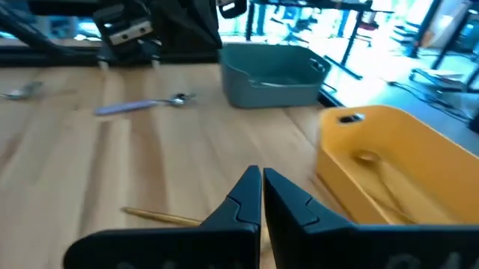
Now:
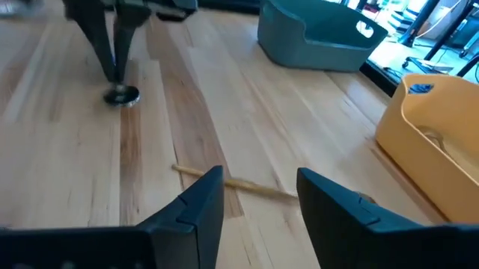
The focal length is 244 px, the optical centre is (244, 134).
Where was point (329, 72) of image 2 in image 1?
[286, 107]
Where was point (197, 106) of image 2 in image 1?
[154, 155]
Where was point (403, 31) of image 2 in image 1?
[407, 43]
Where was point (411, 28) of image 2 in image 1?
[414, 39]
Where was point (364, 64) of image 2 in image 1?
[319, 96]
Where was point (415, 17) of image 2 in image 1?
[416, 29]
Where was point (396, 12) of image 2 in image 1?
[396, 27]
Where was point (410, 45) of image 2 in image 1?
[416, 57]
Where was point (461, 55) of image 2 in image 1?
[472, 59]
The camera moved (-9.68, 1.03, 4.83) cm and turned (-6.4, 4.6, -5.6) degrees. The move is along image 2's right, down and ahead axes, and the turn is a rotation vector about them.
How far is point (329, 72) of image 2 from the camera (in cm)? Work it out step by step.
In image 1: (286, 107)
Lens distortion: small
Without the rotation = (286, 107) rotated by (6.4, -4.6, 5.6) degrees = (270, 83)
Shift in x = 270 − 329 = -59 px
Pixels from centre = 270 − 244 = 26 px
Depth = (focal length × move right − pixels from centre × move ahead) / shift = (244 × (-9.68) − 26 × 4.83) / (-59) = (-2361.92 − 125.58) / (-59) = -2487.5 / (-59) = 42.2 cm
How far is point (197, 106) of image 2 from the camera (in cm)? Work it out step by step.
In image 1: (154, 155)
Lens distortion: small
Without the rotation = (154, 155) rotated by (6.4, -4.6, 5.6) degrees = (131, 118)
Shift in x = 131 − 197 = -66 px
Pixels from centre = 131 − 244 = -113 px
Depth = (focal length × move right − pixels from centre × move ahead) / shift = (244 × (-9.68) − (-113) × 4.83) / (-66) = (-2361.92 − (-545.79)) / (-66) = -1816.13 / (-66) = 27.5 cm
